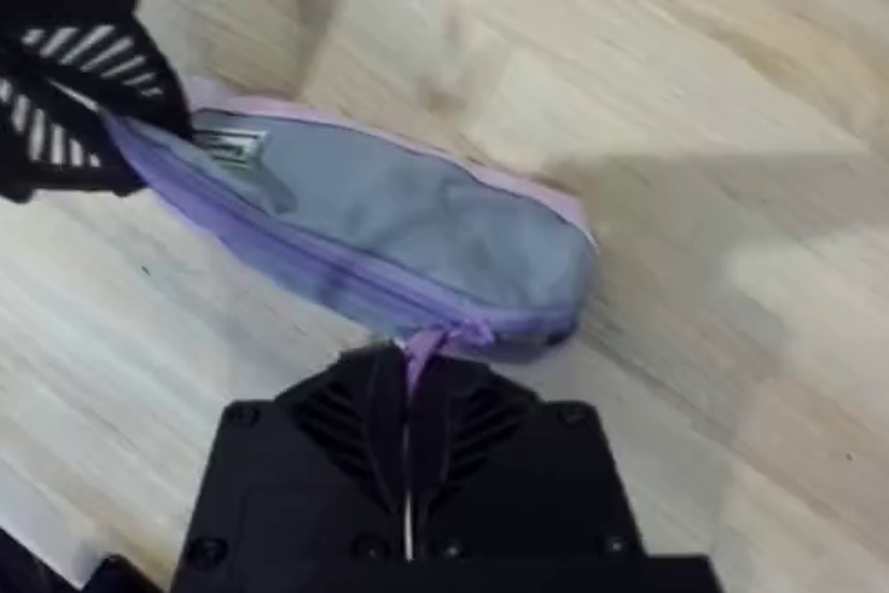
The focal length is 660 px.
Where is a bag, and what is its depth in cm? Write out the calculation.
Position in the image: (438, 247)
Edge pixels: (119, 148), (582, 302)
Size in the image = sqrt((582 - 119)**2 + (302 - 148)**2) = 488 px
Actual size ~ 18.9 cm
Distance = focal length * actual size / size in the image = 660 * 18.9 / 488 = 25.6 cm
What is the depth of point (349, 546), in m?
0.11
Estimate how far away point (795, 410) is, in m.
0.30
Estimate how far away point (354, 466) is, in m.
0.13
